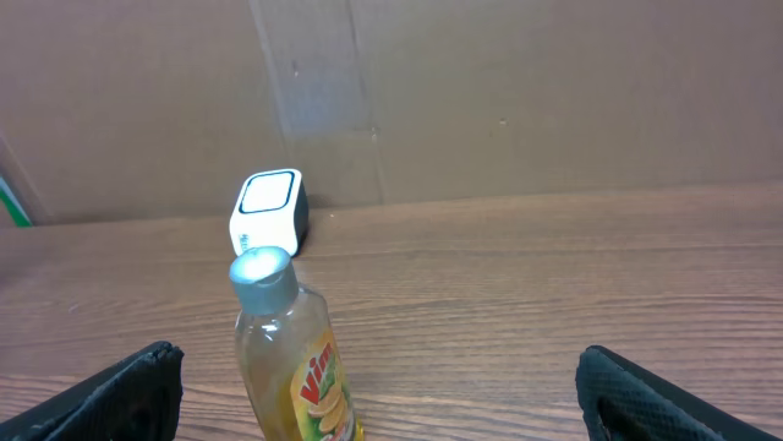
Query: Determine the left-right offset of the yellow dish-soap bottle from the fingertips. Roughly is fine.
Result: left 5 cm
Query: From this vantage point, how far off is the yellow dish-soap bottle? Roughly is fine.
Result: roughly 21 cm
